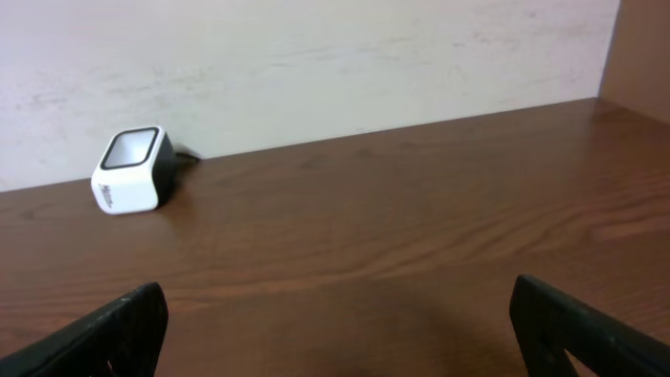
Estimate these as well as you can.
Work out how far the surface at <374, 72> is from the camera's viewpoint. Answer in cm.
54.3 centimetres.

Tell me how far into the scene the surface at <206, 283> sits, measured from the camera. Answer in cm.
34.1 centimetres.

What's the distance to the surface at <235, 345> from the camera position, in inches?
10.9 inches.

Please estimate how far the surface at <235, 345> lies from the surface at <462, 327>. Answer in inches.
7.1 inches.

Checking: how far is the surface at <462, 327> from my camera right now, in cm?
26.0 centimetres.

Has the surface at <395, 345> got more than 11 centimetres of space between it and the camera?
Yes.

